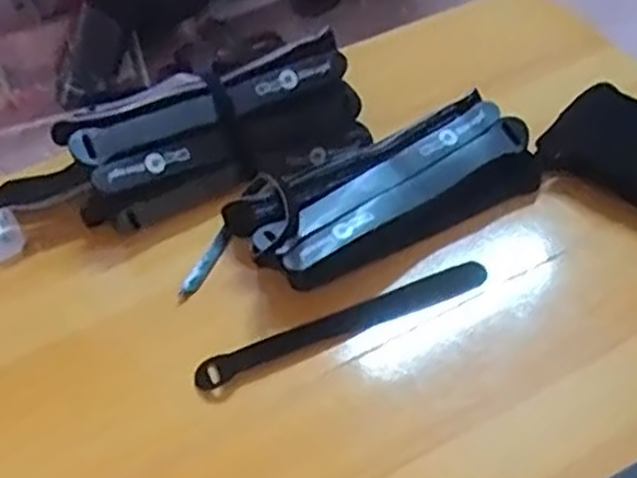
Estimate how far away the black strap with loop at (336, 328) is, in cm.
47.7
